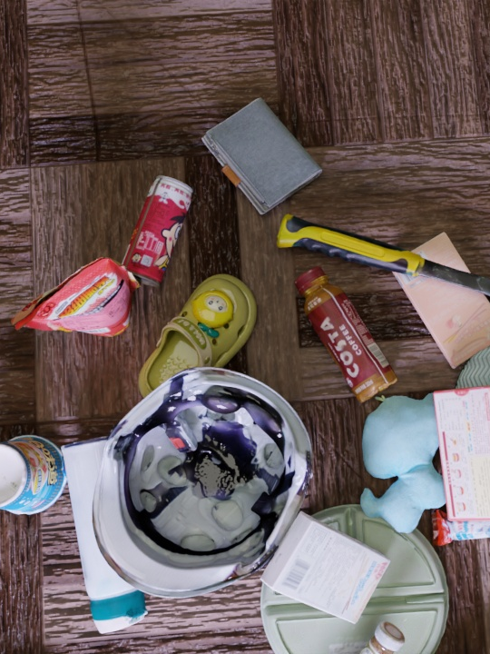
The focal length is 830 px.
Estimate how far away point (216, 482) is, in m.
0.89
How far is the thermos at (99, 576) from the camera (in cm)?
99.1
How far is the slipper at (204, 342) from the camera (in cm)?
102.2
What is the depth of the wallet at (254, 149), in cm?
108.4
